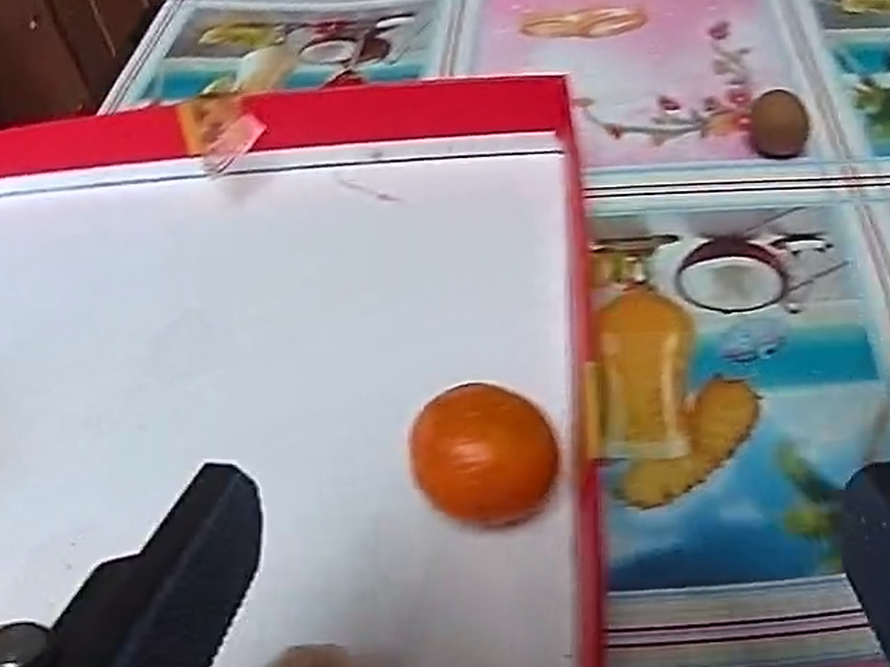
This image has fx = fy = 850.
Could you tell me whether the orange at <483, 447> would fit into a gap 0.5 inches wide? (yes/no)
no

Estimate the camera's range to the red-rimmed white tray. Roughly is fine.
9 inches

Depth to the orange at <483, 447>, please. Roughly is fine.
7 inches

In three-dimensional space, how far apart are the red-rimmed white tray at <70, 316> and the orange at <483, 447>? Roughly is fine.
6 inches

